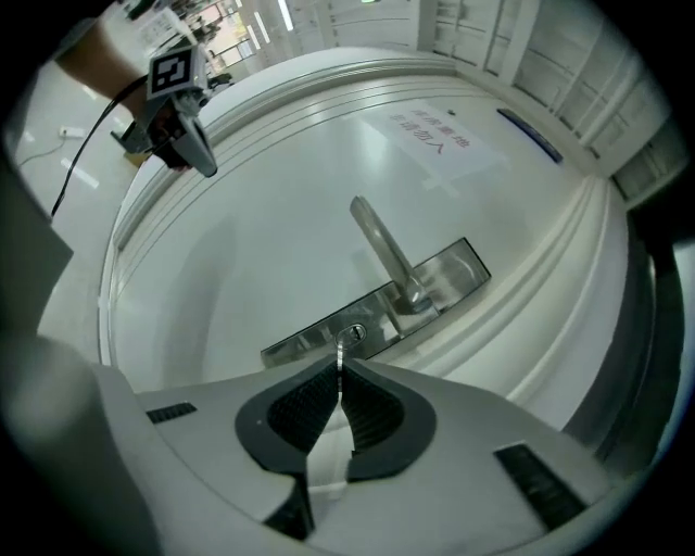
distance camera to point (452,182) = 0.238 meters
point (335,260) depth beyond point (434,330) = 0.050 meters
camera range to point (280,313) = 0.220 meters
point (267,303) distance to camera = 0.226 meters
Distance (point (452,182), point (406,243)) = 0.158 meters
